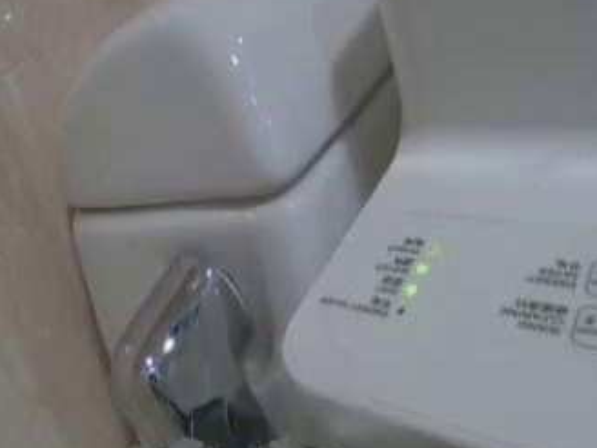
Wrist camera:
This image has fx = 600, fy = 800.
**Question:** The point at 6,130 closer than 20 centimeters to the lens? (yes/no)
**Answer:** no

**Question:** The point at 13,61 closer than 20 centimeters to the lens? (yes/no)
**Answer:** no

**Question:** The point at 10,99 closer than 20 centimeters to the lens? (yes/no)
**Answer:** no

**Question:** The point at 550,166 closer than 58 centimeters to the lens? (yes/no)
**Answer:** yes

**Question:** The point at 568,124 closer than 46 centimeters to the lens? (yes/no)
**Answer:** yes

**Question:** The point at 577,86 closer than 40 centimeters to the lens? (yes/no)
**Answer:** yes

